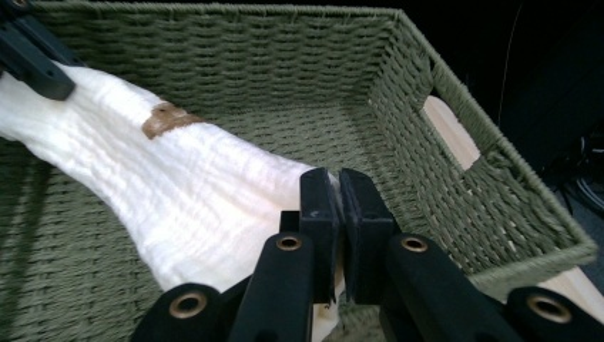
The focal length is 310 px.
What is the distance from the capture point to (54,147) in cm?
18.2

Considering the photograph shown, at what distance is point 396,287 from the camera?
0.06 metres

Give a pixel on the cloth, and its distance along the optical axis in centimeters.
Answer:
(185, 185), 15.1 centimeters

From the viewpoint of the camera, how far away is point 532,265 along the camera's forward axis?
0.16 m

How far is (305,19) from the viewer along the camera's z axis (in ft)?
0.95

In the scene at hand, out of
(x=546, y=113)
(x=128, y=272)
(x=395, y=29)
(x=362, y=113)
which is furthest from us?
(x=546, y=113)

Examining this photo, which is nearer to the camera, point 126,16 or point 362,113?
point 126,16

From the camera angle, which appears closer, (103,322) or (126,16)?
(103,322)

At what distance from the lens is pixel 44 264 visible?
22.9 cm

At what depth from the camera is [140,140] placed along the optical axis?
0.16 meters

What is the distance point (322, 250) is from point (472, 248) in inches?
8.72

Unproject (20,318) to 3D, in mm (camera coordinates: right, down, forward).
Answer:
(-189, 99, 208)

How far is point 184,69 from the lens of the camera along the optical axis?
29.7 centimetres

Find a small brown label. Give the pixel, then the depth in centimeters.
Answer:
(165,118), 16.3 centimeters

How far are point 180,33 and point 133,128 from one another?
145 millimetres

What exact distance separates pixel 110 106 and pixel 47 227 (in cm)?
14.9

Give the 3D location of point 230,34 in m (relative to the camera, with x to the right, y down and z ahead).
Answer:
(-0.066, -0.125, 0.283)

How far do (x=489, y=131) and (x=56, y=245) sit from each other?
0.34m

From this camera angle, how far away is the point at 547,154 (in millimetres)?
1117
